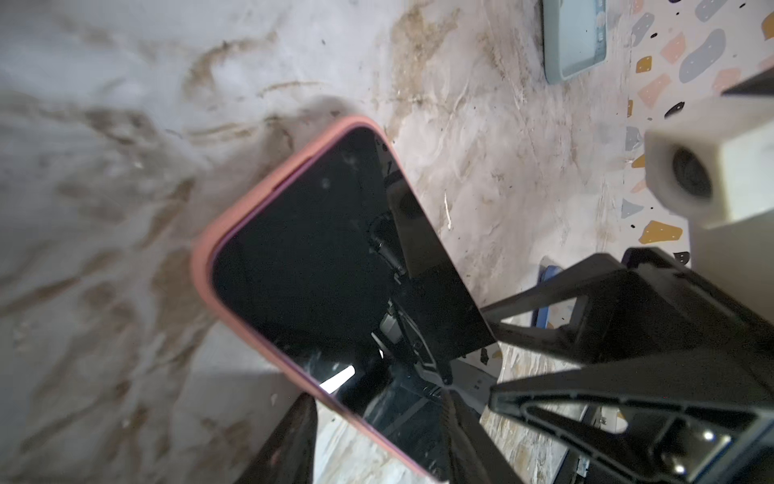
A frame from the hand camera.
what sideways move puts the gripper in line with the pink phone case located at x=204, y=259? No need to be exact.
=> Left by 5cm.
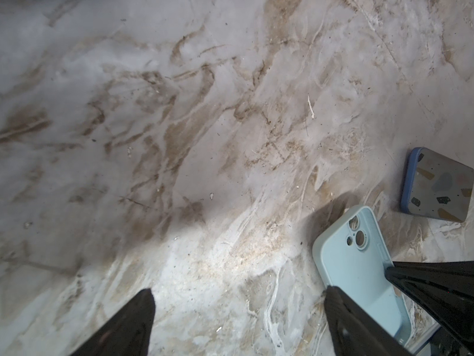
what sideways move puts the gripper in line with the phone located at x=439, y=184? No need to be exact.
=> Right by 24cm.
